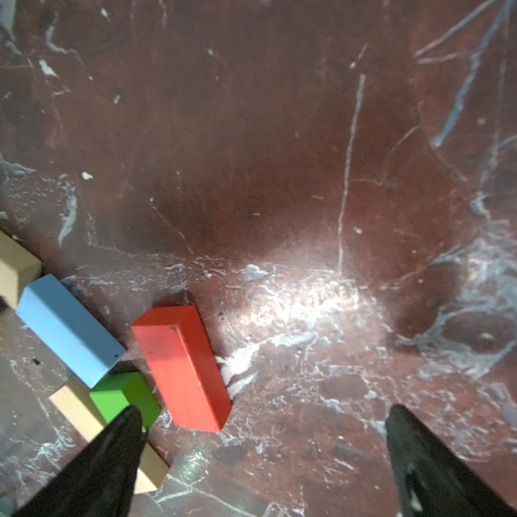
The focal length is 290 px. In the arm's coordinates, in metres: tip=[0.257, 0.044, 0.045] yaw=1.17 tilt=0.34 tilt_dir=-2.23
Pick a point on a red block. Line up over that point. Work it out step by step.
Red block: at (182, 367)
Going straight down, the gripper lands at: (292, 344)
Offset right in the image ≈ -0.049 m
Offset up in the image ≈ -0.013 m
Image right, in the arm's axes = (cos(yaw), sin(yaw)) = (cos(1.17), sin(1.17)) = (0.390, 0.921)
Image up, in the arm's axes = (-sin(yaw), cos(yaw)) = (-0.921, 0.390)
Move = offset right · image right + offset up · image up = -0.049 · (0.390, 0.921) + (-0.013) · (-0.921, 0.390) = (-0.007, -0.050) m
Target = tip + move = (0.257, 0.044) + (-0.007, -0.050) = (0.250, -0.006) m
Length of the move = √((-0.007)² + (-0.050)²) = 0.050 m
Lined up already (within 0.02 m)? 0.050 ≥ 0.02, so no
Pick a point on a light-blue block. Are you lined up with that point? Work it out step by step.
Light-blue block: at (71, 328)
Going straight down, the gripper lands at: (292, 344)
Offset right in the image ≈ -0.118 m
Offset up in the image ≈ -0.011 m, ignoring height (the point only appears above the landing spot because of the viewpoint)
Image right, in the arm's axes = (cos(yaw), sin(yaw)) = (cos(1.17), sin(1.17)) = (0.390, 0.921)
Image up, in the arm's axes = (-sin(yaw), cos(yaw)) = (-0.921, 0.390)
Move = offset right · image right + offset up · image up = -0.118 · (0.390, 0.921) + (-0.011) · (-0.921, 0.390) = (-0.036, -0.113) m
Target = tip + move = (0.257, 0.044) + (-0.036, -0.113) = (0.221, -0.069) m
Length of the move = √((-0.036)² + (-0.113)²) = 0.119 m
Lined up (within 0.02 m)? 0.119 ≥ 0.02, so no
